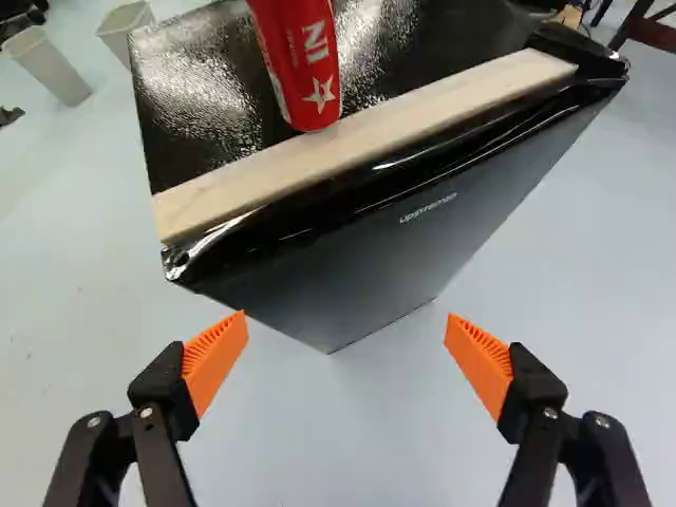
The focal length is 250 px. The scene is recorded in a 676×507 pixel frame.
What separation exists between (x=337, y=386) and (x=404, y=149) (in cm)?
83.4

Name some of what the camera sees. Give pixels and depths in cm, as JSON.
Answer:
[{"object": "red can", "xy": [300, 69], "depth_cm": 19.3}, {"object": "pale wooden strip", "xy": [359, 144], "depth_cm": 22.6}, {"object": "fridge", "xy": [359, 247], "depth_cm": 28.1}]

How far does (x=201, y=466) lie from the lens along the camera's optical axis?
0.799m

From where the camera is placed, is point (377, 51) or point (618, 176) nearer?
point (377, 51)

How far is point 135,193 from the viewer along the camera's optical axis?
1.294 m

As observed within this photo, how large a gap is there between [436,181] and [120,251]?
1457mm

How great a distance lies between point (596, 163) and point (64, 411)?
2.460 metres

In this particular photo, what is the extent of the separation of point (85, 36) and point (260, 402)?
3469mm

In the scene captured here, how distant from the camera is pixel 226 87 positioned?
0.291 metres

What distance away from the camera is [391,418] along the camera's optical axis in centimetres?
82.1

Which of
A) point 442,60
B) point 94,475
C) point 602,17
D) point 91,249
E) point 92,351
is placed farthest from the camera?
point 602,17

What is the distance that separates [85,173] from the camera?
1.384m

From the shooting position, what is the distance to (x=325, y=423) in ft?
2.718

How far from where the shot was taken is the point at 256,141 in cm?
24.9

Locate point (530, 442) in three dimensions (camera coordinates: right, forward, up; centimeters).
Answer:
(6.9, 9.3, -6.7)

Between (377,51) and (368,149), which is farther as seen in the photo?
(377,51)

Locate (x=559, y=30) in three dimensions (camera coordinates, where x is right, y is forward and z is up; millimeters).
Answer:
(229, 260, 252)

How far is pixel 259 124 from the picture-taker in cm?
26.0
